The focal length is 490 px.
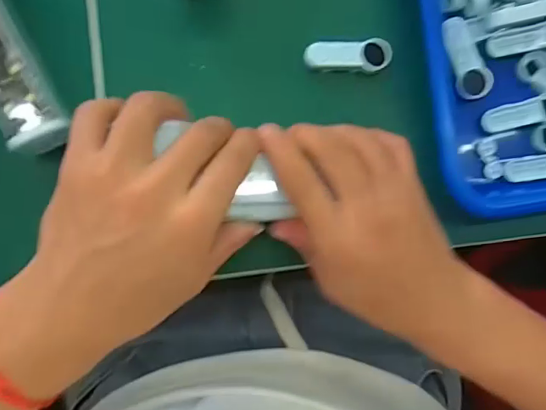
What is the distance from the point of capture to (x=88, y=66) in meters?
0.286

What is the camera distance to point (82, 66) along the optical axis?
28.5 cm

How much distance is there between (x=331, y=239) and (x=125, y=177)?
4.06 inches

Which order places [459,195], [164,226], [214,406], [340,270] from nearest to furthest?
[164,226] → [340,270] → [459,195] → [214,406]

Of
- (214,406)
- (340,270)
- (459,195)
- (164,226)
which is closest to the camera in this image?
(164,226)

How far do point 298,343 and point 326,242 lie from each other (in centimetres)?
13.9

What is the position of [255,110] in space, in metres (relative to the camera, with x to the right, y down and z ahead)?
(-0.011, -0.060, 0.310)

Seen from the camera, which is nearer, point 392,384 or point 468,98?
point 468,98

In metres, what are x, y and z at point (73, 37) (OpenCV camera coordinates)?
(-0.114, -0.095, 0.284)

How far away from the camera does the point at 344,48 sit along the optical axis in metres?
0.289

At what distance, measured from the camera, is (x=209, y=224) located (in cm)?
21.3

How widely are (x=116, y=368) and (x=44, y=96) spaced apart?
218mm

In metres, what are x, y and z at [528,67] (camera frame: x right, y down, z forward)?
(0.163, -0.088, 0.302)

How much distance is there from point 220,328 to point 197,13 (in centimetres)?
22.0

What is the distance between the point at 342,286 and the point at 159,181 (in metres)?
0.109

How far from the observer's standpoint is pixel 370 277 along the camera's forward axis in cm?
24.6

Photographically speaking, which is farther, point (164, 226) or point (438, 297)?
point (438, 297)

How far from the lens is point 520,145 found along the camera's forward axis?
0.970 ft

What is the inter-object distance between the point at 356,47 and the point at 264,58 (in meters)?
0.058

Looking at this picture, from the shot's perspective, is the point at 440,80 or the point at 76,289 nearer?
the point at 76,289

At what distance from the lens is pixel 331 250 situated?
0.803 ft

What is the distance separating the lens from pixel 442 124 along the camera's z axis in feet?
0.904

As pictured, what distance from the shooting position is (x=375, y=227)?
9.50 inches
